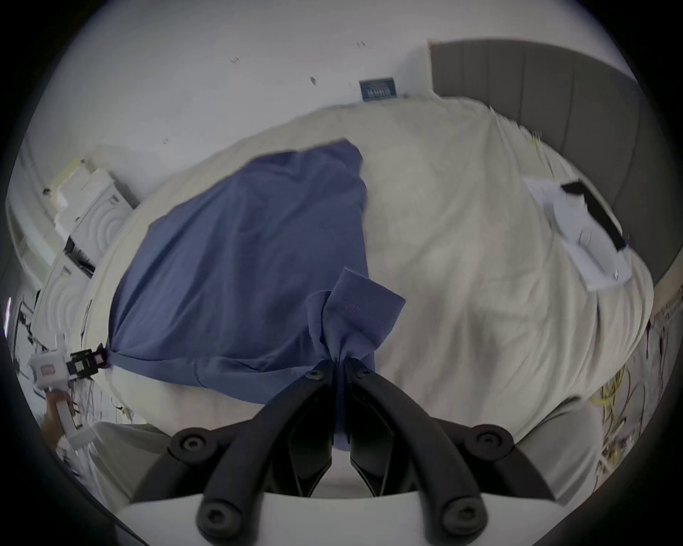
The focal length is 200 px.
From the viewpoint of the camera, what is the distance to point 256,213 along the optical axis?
24.9 centimetres

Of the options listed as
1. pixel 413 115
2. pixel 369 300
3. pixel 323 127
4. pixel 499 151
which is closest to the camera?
pixel 369 300

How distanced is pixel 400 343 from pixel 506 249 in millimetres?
150

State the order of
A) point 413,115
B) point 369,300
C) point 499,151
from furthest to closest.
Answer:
1. point 413,115
2. point 499,151
3. point 369,300

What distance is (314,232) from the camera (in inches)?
8.59

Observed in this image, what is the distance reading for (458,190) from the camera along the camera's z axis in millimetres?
219

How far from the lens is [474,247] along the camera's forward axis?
0.571 feet

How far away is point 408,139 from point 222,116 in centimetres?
111.1

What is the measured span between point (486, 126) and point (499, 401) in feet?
1.69

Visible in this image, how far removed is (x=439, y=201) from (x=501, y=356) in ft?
0.60

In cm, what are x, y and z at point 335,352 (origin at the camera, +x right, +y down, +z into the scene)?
(-0.3, 4.6, 11.3)

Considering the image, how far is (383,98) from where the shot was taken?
2.016 ft

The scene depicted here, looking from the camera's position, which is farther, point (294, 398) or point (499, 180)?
point (499, 180)

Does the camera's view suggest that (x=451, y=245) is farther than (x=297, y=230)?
No

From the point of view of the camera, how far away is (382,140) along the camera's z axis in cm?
33.2

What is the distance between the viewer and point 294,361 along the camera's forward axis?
5.94 inches

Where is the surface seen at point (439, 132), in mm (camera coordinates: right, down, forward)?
(197, -284, 312)

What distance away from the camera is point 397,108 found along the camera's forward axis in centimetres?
45.5

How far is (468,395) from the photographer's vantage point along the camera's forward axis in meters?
0.11

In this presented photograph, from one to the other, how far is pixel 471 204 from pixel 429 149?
153 millimetres

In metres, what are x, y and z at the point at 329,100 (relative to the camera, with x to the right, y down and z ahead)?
(-0.061, -0.892, 0.789)

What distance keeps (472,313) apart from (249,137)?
0.95 meters

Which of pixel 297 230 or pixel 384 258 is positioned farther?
pixel 297 230
